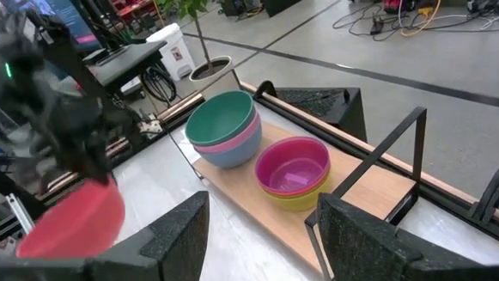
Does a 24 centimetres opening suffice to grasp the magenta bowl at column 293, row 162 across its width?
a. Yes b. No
a
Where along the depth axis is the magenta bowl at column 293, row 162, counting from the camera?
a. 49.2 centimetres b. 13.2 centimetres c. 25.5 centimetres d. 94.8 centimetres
a
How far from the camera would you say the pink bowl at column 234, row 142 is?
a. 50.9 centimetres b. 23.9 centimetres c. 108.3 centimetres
a
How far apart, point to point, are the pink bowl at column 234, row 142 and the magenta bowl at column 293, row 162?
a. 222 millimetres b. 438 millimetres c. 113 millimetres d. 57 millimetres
c
